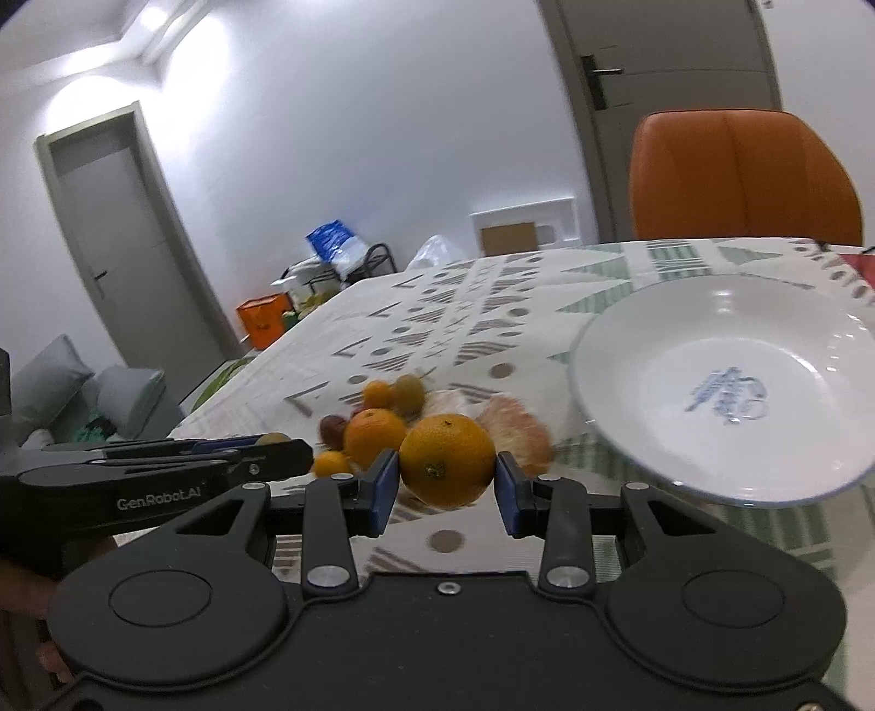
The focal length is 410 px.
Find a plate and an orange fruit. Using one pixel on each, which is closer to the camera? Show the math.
Plate: pixel (733, 386), depth ≈ 20.7 cm
Orange fruit: pixel (448, 455), depth ≈ 12.7 cm
Compare the depths: 12.7 < 20.7
Closer: orange fruit
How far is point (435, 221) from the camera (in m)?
1.794
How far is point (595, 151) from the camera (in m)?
1.363
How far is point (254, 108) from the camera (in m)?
1.705
